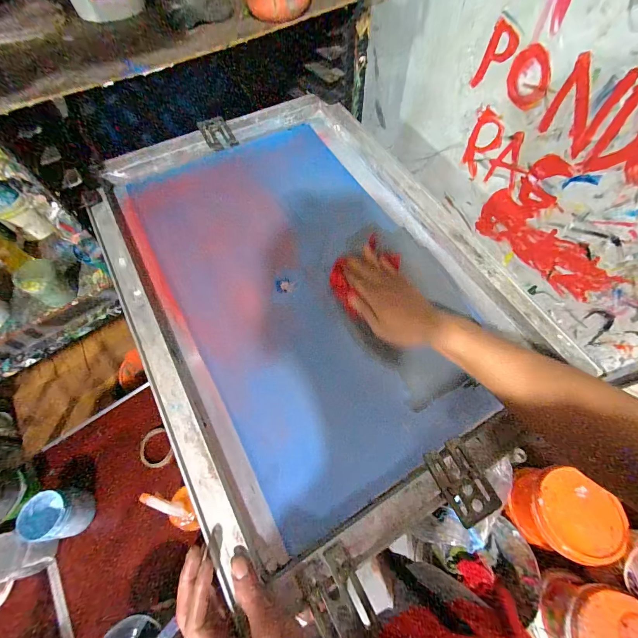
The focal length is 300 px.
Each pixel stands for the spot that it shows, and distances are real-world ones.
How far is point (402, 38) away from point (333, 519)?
1.06 m

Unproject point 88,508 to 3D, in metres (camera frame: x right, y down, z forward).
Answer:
(-0.519, 0.427, 0.678)

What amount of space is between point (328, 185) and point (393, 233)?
0.16m

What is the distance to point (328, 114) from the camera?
619mm

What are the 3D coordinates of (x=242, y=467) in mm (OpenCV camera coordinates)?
(-91, 177, 358)

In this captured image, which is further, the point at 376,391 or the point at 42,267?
the point at 42,267

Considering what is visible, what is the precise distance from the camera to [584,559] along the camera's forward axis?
733 mm

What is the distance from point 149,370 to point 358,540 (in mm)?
311

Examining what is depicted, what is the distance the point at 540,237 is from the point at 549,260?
6.4 centimetres

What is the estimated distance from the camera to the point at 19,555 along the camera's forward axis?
63.3cm

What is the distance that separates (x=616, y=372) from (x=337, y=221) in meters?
0.76

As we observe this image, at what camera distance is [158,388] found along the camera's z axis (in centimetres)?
37.4

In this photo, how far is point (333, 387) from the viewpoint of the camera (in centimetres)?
40.5

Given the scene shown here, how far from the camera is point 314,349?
427 millimetres

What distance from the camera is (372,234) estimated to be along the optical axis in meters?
0.50

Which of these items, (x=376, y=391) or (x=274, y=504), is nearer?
(x=274, y=504)

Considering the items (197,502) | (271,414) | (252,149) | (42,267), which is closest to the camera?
(197,502)

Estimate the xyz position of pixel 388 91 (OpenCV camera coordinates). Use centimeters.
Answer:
(20.5, -67.4, 88.9)

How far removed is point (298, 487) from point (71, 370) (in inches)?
60.06

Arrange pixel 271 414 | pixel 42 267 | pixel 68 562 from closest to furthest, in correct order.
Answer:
pixel 271 414
pixel 68 562
pixel 42 267

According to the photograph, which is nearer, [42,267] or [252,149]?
[252,149]

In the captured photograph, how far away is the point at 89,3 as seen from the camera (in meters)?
0.44

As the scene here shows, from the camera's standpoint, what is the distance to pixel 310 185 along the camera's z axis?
0.56 meters
